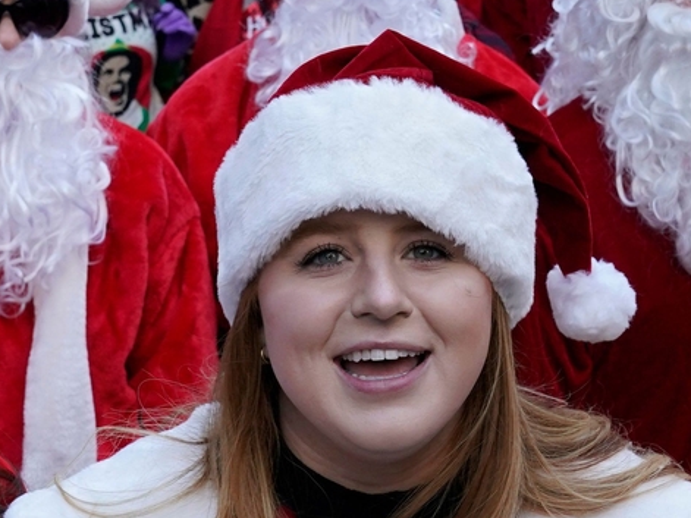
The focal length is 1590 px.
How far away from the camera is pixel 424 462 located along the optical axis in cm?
223

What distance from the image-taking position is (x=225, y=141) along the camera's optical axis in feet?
15.9

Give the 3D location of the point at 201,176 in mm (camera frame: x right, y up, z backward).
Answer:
(-412, 237, -4737)

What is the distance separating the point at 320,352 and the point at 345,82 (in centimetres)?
37

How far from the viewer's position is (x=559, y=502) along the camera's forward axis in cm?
221

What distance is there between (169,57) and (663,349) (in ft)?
13.6

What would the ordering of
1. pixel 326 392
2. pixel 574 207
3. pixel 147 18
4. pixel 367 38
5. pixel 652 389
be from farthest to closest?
1. pixel 147 18
2. pixel 367 38
3. pixel 652 389
4. pixel 574 207
5. pixel 326 392

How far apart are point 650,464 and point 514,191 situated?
0.46 meters

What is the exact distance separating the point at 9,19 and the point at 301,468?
2332 mm

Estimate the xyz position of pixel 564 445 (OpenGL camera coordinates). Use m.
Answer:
(0.33, -0.28, -2.38)

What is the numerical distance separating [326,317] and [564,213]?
1.76ft

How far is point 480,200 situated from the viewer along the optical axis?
83.0 inches

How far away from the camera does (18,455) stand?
380cm

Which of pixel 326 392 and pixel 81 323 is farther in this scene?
pixel 81 323

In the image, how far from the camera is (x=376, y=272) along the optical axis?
209 centimetres

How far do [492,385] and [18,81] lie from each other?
2.31 m

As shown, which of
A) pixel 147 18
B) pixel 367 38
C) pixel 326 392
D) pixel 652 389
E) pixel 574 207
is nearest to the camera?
pixel 326 392

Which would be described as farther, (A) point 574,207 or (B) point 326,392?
(A) point 574,207

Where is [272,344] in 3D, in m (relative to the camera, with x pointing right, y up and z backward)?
(-0.10, -0.11, -2.14)

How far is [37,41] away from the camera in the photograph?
4.27 meters

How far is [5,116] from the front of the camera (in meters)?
4.16

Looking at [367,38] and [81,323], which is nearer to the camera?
[81,323]

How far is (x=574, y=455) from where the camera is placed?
2353mm
